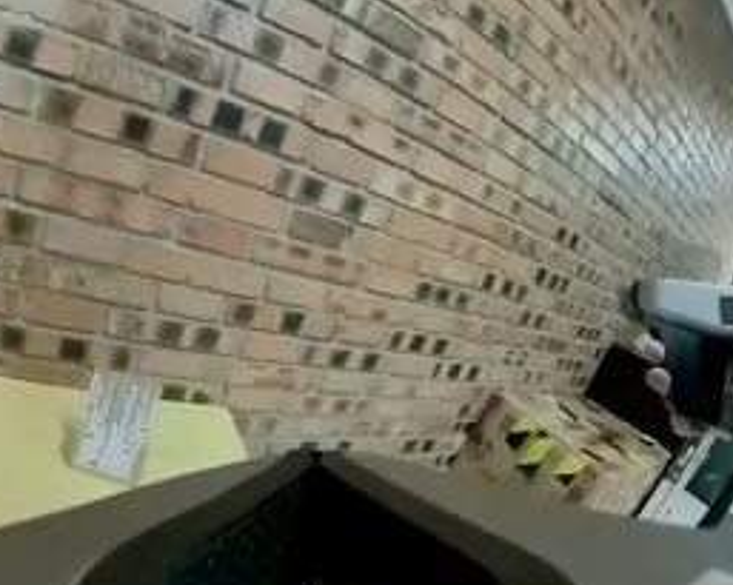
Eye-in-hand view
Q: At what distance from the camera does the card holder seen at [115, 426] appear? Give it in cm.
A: 48.5 cm
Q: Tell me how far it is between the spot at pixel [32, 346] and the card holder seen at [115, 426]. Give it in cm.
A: 22.1 cm
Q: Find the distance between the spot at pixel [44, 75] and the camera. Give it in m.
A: 0.417 m
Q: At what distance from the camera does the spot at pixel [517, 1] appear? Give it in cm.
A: 75.4 cm
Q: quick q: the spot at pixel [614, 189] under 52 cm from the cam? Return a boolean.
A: false
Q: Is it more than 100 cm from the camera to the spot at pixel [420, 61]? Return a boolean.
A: false
